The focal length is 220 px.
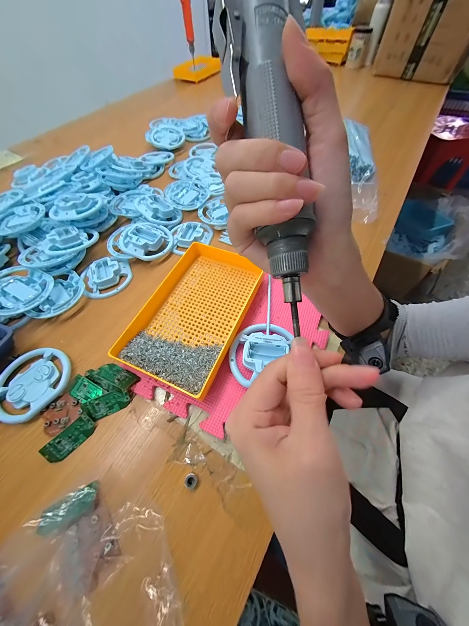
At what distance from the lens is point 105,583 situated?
203mm

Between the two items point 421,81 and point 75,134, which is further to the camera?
point 421,81

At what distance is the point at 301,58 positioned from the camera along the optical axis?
0.105 meters

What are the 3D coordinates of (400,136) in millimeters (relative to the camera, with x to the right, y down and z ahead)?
(831, -884, 1085)

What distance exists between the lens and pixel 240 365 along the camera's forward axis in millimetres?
317

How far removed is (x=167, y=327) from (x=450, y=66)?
1.528m

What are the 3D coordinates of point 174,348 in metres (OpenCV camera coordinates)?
(-0.088, 0.052, 0.321)

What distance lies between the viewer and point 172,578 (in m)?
0.216

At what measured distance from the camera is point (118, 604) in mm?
197

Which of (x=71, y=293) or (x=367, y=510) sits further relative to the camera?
(x=71, y=293)

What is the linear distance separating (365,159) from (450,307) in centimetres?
49.9

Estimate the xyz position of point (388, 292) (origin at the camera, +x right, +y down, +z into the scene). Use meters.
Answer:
(0.862, -0.116, 1.214)

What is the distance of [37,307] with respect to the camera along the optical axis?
37.3 centimetres

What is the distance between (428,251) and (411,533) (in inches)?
56.47

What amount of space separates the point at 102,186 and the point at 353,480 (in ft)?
2.504

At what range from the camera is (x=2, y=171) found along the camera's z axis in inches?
25.79

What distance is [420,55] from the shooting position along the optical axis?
3.055ft

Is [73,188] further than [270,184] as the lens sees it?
Yes

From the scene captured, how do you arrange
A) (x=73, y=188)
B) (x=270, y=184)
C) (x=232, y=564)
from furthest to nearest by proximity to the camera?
1. (x=73, y=188)
2. (x=232, y=564)
3. (x=270, y=184)

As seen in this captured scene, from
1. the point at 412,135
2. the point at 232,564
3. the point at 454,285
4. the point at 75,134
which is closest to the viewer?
the point at 232,564

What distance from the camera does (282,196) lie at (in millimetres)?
108

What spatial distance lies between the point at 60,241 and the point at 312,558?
543mm

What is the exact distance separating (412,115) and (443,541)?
1.545 meters
